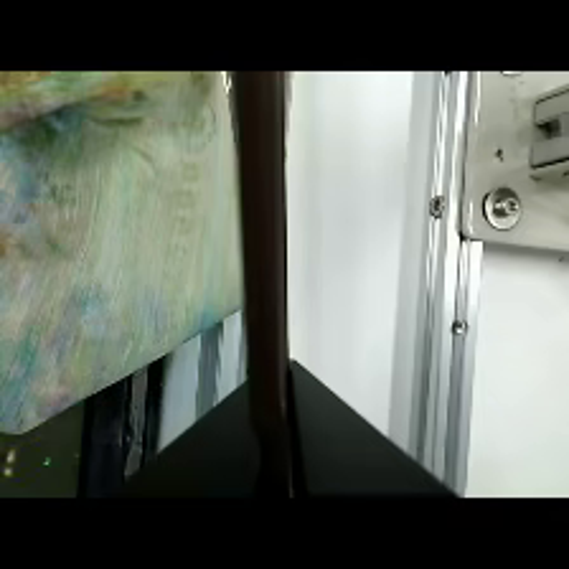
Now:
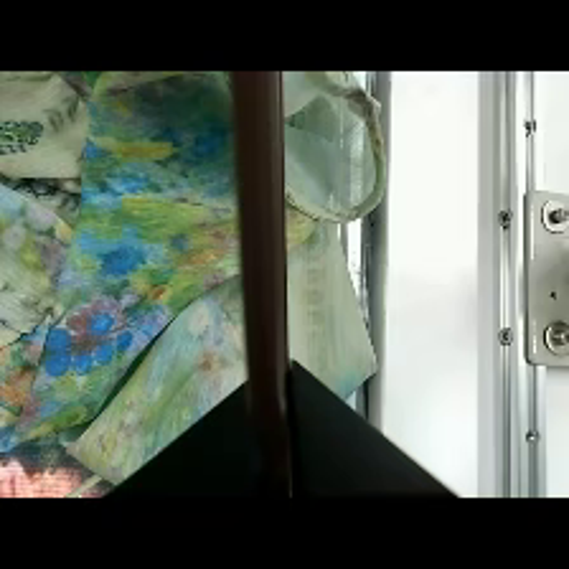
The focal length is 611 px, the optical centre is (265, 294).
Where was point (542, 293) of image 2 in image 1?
[485, 152]
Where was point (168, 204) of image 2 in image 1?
out of view
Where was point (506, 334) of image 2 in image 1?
[438, 203]
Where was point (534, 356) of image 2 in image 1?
[469, 230]
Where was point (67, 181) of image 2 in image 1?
out of view
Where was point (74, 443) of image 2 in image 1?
out of view
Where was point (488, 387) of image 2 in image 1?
[410, 265]
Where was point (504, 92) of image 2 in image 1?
out of view
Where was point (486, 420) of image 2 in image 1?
[404, 305]
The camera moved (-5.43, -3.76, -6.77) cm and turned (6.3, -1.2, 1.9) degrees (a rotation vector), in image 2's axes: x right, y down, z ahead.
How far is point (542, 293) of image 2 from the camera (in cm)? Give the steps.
Match in image 1: (485, 152)
Lens distortion: small
Corrected for the turn = (485, 152) rotated by (-6.3, 1.2, -1.9) degrees = (491, 213)
Shift in y = 213 - 293 = -80 px
Pixels from centre = 213 - 294 = -81 px
Depth = (focal length * move down - pixels from centre * move ahead) / shift = (611 * (-3.76) - (-81) * (-6.77)) / (-80) = (-2297.36 - 548.37) / (-80) = -2845.73 / (-80) = 35.6 cm
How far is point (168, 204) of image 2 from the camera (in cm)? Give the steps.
Match in image 1: out of view, so can't triangulate
Depth ~ 25.9 cm
